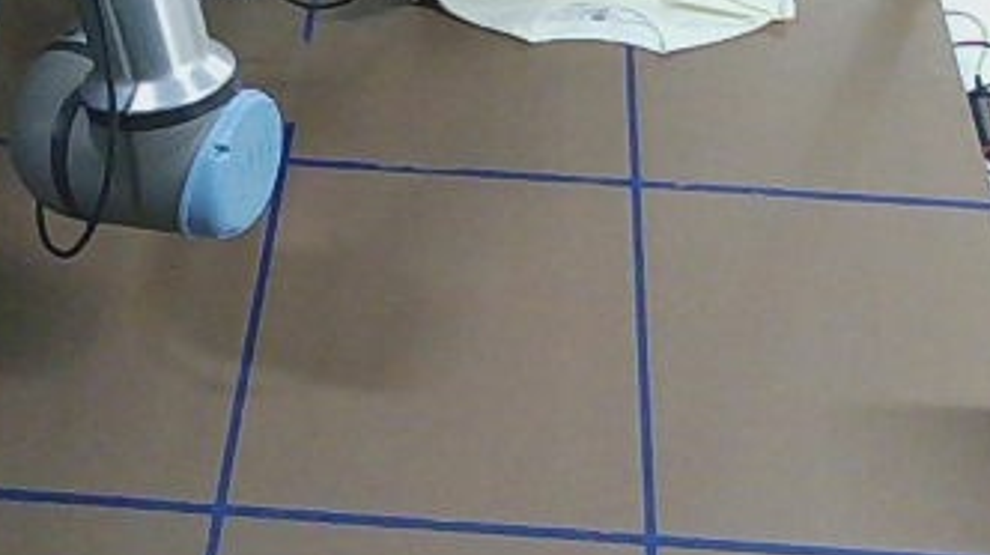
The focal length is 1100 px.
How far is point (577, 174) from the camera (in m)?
1.240
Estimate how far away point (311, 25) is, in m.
1.373
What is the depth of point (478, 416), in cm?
106.9
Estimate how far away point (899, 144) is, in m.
1.265
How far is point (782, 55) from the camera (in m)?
1.349
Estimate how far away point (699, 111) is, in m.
1.294
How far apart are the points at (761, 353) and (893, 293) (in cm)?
16.5
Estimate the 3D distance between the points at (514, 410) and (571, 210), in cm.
24.9
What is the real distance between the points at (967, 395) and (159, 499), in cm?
79.0
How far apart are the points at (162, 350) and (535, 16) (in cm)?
61.0
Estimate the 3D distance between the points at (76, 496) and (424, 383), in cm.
34.4
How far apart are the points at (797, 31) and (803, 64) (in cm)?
5.1
